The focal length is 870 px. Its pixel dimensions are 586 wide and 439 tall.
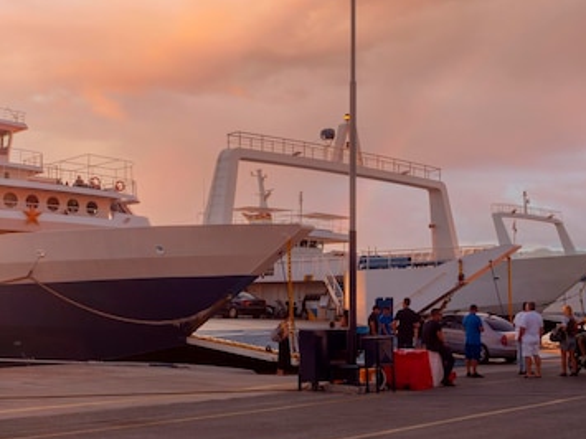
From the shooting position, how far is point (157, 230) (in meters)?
20.4

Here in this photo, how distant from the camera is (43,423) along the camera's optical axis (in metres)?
10.7

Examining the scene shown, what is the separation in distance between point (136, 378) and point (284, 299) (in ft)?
167

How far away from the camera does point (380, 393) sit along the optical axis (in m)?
14.9

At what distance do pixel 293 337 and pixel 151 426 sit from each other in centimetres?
1116

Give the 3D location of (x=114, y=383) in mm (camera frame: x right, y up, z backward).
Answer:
(-3366, -3109, -16106)

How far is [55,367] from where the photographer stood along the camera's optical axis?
66.0 ft

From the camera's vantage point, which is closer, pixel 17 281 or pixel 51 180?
pixel 17 281

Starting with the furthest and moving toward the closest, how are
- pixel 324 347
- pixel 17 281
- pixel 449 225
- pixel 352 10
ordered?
pixel 449 225 > pixel 17 281 > pixel 352 10 > pixel 324 347

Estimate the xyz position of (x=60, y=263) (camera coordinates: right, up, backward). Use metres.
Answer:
(-5.73, -1.08, -20.89)

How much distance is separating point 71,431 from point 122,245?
1084 cm

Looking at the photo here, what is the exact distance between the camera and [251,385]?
16362 millimetres

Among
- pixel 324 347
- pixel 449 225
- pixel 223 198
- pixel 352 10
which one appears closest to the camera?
pixel 324 347

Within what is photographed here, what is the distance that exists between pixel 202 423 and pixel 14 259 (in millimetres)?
12355

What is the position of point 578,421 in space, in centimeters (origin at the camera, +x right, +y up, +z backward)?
(346, -247, -1090)

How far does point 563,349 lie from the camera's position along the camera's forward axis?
1893cm

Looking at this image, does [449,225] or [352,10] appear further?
[449,225]

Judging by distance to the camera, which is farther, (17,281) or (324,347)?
(17,281)

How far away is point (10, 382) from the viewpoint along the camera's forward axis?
15.8 metres

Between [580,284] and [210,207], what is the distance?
107 ft

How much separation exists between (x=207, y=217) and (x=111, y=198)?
17.1 feet

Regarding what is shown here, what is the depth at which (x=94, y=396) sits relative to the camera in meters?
13.9

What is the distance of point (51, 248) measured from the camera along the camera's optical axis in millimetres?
20986
